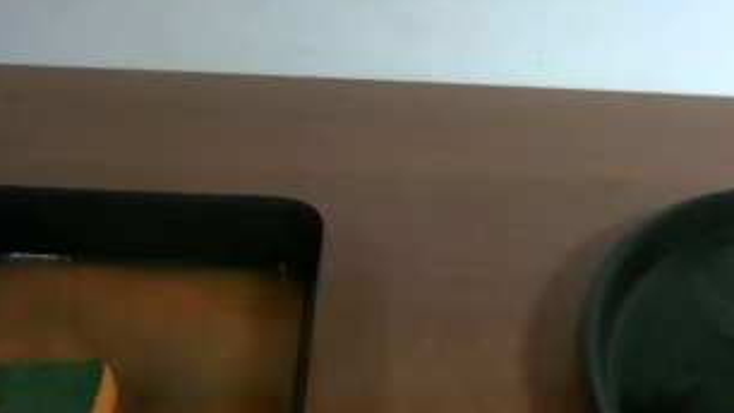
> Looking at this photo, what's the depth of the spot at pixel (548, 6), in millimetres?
About 587 mm
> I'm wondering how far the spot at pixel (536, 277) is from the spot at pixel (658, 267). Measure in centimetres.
About 6.6 cm
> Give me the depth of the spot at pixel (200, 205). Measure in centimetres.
About 38.5 cm
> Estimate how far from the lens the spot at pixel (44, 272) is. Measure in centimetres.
About 39.2 cm
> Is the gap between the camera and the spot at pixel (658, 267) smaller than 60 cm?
Yes
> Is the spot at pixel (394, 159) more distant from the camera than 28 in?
No
